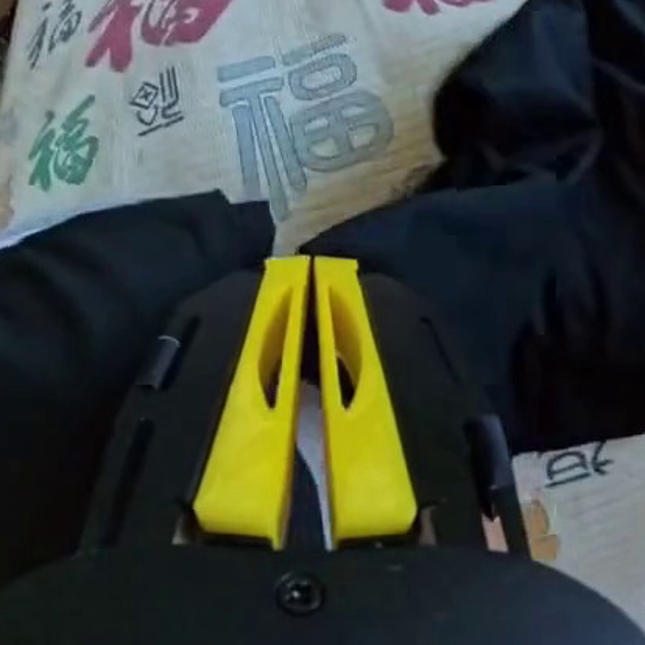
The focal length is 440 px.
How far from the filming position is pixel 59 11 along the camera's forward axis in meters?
0.46

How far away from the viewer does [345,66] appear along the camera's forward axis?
0.37m

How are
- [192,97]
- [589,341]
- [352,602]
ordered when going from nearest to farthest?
[352,602] → [589,341] → [192,97]

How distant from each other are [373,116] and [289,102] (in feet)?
0.27

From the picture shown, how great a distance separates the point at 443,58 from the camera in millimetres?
346

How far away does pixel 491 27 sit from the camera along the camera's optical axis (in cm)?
33.7

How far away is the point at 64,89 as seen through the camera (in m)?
0.43

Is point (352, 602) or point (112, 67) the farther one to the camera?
point (112, 67)

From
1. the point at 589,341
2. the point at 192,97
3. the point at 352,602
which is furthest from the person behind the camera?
the point at 192,97

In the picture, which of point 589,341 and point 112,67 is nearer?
point 589,341

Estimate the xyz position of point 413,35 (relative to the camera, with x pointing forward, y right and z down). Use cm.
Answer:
(35.2, 9.0, -27.0)

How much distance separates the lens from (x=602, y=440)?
317 millimetres

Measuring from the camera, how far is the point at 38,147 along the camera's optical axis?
1.439 ft

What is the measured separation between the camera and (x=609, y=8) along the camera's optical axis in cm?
28.7

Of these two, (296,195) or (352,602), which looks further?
(296,195)

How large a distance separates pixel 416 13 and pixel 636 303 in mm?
332

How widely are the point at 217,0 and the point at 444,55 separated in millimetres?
257

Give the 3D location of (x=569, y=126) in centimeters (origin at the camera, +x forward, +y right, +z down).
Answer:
(29.5, 20.1, -14.9)

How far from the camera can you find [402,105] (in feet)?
1.17

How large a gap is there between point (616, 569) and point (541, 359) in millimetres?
218

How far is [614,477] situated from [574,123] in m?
0.29

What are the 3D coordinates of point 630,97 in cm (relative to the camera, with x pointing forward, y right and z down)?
(28.5, 26.6, -18.0)

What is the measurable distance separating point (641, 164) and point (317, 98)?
11.75 inches
